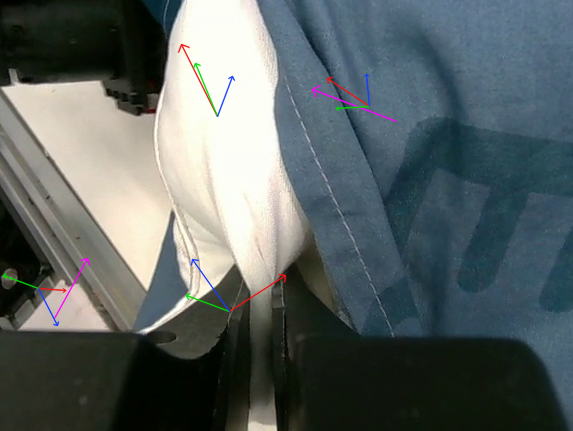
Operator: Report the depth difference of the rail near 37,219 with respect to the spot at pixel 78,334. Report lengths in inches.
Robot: Close to 15.3 inches.
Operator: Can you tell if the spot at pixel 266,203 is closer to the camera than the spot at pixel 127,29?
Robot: yes
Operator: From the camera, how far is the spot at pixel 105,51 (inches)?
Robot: Depth: 9.6 inches.
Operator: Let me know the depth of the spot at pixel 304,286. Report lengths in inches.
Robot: It's 4.3 inches away.
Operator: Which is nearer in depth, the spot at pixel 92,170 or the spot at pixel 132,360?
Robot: It looks like the spot at pixel 132,360 is nearer.
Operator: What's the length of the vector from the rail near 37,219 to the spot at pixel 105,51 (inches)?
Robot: Roughly 9.9 inches in a straight line.
